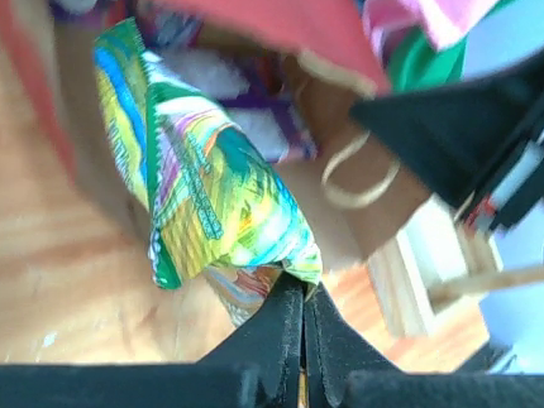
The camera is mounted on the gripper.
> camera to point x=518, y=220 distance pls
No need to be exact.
208 millimeters or so.
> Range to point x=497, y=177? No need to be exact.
Its depth is about 210 millimeters.
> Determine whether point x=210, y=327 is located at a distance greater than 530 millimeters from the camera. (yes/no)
no
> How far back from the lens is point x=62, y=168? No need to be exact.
Its depth is about 380 millimeters.
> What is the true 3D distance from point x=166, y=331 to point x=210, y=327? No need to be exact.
Just about 41 millimeters.
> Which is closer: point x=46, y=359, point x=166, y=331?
It looks like point x=46, y=359 is nearer.
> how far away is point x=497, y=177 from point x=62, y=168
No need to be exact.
Straight line: 307 millimeters.
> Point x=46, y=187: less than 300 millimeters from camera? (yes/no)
no
